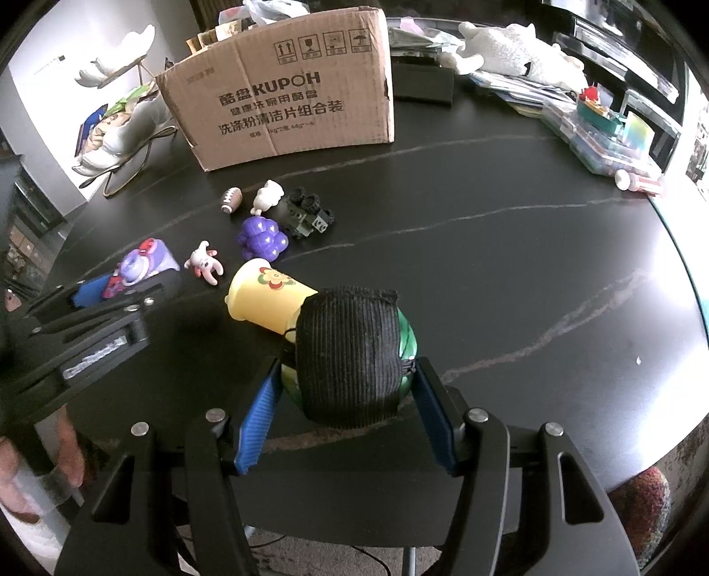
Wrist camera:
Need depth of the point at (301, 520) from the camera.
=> 11.5 cm
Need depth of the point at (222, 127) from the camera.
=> 23.5 cm
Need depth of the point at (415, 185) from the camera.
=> 22.8 cm
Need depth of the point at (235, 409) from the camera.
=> 7.4 cm
